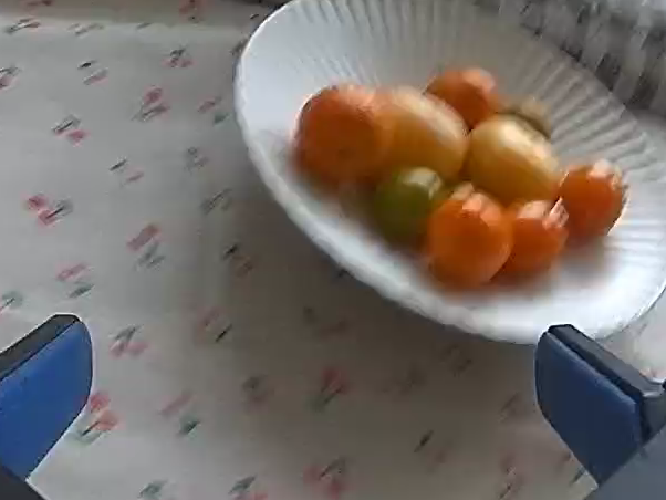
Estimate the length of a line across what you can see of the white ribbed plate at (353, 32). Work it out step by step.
True size ≈ 20.7 cm
Edges: (250, 39), (661, 288)
Size in the image = √((661 - 250)² + (288 - 39)²) = 481 px
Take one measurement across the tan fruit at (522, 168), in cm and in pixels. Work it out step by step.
True size ≈ 4.6 cm
Edges: (470, 135), (558, 191)
Size in the image = √((558 - 470)² + (191 - 135)²) = 104 px
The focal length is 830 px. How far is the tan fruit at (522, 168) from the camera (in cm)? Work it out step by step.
Depth = focal length × true size / size in the image = 830 × 4.6 / 104 = 36.7 cm
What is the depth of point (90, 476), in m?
0.24
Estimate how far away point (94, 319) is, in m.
0.28
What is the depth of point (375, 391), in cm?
29.8
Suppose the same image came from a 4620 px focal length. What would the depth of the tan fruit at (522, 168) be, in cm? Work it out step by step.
Depth = focal length × true size / size in the image = 4620 × 4.6 / 104 = 204.3 cm
